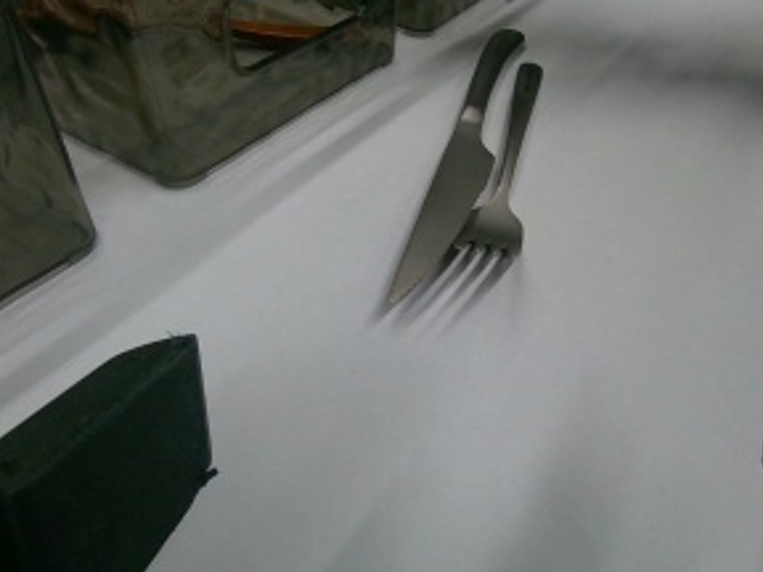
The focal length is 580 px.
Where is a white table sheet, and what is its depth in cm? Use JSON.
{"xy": [494, 477], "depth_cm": 15.0}
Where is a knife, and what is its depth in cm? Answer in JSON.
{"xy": [467, 162], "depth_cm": 23.7}
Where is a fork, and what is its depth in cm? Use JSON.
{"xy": [491, 231], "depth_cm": 21.2}
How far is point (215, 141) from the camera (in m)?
0.212
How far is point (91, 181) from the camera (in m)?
0.211
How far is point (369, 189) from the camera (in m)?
0.227
